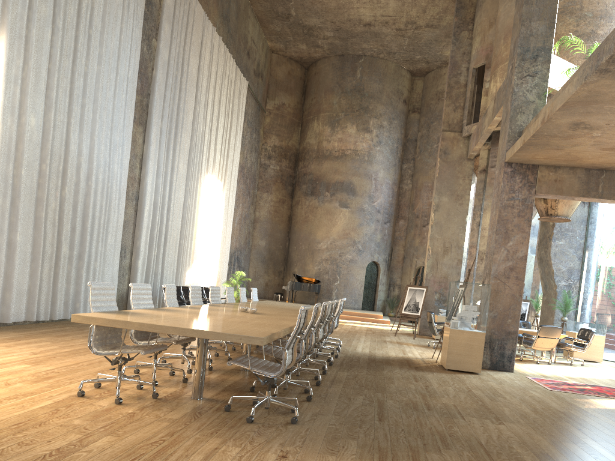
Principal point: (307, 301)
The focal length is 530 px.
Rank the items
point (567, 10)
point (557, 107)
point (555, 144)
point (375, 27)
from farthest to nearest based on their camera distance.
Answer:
1. point (375, 27)
2. point (567, 10)
3. point (555, 144)
4. point (557, 107)

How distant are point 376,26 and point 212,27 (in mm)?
7778

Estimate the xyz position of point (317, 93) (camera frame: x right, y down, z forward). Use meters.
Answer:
(0.45, -9.57, 24.21)

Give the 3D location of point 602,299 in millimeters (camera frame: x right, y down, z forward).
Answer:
(17114, -151, 30601)

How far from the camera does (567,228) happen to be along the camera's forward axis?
1571cm

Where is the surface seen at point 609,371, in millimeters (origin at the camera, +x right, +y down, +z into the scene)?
(6765, 1571, 11831)

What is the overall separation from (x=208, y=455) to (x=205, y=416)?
973 mm

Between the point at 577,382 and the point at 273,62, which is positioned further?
the point at 273,62

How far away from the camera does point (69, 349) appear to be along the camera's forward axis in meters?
7.11

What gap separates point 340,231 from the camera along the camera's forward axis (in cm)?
2356

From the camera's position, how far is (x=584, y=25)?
12.1 metres

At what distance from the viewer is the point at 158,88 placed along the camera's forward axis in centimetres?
1275

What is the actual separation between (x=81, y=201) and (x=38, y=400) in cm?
668

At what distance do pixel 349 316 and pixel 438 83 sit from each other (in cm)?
1154

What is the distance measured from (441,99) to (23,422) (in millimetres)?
23490

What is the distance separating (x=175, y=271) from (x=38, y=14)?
788 centimetres

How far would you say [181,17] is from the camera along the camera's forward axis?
13616 mm

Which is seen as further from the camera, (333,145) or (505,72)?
(333,145)

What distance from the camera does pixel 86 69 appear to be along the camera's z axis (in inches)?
385

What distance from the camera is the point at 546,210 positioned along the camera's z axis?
45.8 feet

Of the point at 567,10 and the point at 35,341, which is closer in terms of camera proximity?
the point at 35,341

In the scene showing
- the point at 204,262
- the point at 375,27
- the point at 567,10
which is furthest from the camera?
the point at 375,27

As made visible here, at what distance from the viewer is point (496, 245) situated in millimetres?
9785
